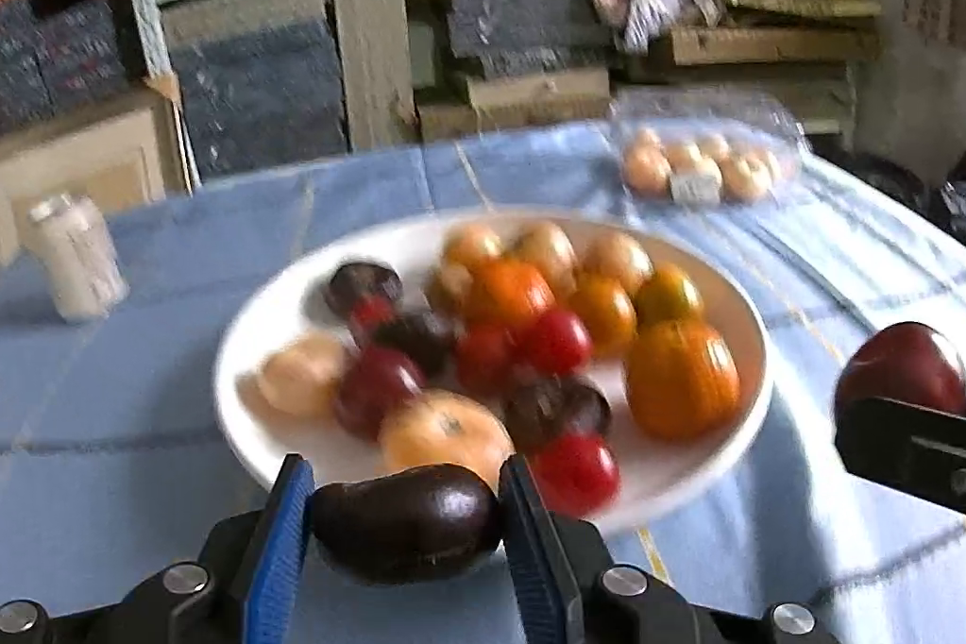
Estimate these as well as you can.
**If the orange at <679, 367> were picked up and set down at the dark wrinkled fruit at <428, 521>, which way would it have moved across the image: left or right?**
left

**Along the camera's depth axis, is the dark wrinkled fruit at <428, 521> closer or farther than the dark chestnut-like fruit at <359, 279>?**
closer

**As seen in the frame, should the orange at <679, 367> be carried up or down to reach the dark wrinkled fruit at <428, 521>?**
down

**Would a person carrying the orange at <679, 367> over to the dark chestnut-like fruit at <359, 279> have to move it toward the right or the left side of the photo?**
left

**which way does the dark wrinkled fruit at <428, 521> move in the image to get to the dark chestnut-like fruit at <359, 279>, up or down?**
up

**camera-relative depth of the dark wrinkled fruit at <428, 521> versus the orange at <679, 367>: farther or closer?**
closer

